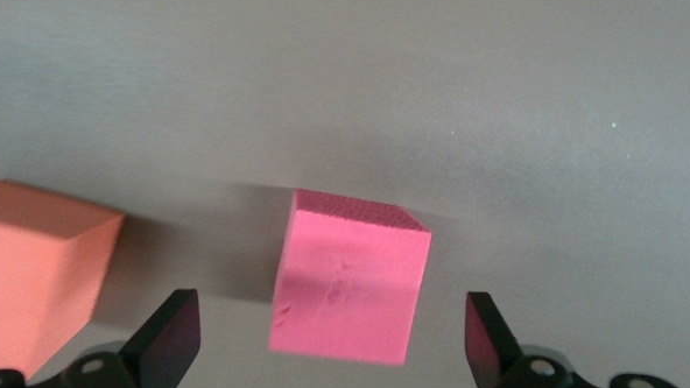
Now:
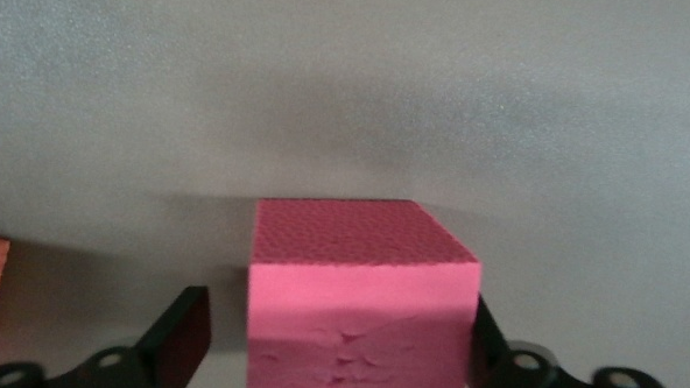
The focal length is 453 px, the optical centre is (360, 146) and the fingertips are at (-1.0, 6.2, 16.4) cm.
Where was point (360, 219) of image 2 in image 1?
[363, 206]
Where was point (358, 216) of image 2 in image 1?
[362, 205]
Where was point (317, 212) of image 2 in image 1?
[336, 199]
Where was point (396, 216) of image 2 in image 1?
[386, 209]
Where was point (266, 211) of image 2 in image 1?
[303, 194]
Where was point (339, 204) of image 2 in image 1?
[351, 200]
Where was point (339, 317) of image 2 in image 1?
[342, 251]
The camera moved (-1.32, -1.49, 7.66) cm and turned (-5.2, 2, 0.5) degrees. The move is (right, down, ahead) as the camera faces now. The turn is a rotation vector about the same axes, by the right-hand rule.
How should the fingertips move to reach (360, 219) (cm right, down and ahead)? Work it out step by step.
Same point in image 1: (363, 206)
Lens distortion: small
With the camera's turn undone = (363, 206) rotated by (5.2, -2, -0.5) degrees = (348, 165)
Disparity in y = 165 - 219 = -54 px
Pixels from centre = 165 - 146 = 19 px
Depth = (focal length * move down - pixels from centre * move ahead) / disparity = (453 * (-1.49) - 19 * 7.66) / (-54) = (-674.97 - 145.54) / (-54) = -820.51 / (-54) = 15.2 cm
Right of the camera = (x - centre x) * depth / focal length = (360 - 360) * 15.2 / 453 = 0.0 cm
Down from the camera = (y - centre y) * depth / focal length = (219 - 146) * 15.2 / 453 = 2.4 cm
Offset = (right, down, depth) - fingertips = (0.0, 2.4, 15.2) - (-1.0, 6.2, 16.4) = (1.0, -3.8, -1.2) cm
If I closed now, would that point be between the fingertips? no
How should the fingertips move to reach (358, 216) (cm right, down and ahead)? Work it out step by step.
Same point in image 1: (362, 205)
Lens distortion: small
With the camera's turn undone = (362, 205) rotated by (5.2, -2, -0.5) degrees = (347, 164)
Disparity in y = 164 - 216 = -52 px
Pixels from centre = 164 - 146 = 18 px
Depth = (focal length * move down - pixels from centre * move ahead) / disparity = (453 * (-1.49) - 18 * 7.66) / (-52) = (-674.97 - 137.88) / (-52) = -812.85 / (-52) = 15.6 cm
Right of the camera = (x - centre x) * depth / focal length = (358 - 360) * 15.6 / 453 = -0.1 cm
Down from the camera = (y - centre y) * depth / focal length = (216 - 146) * 15.6 / 453 = 2.4 cm
Offset = (right, down, depth) - fingertips = (-0.1, 2.4, 15.6) - (-1.0, 6.2, 16.4) = (0.9, -3.8, -0.8) cm
If I closed now, would that point be between the fingertips? no
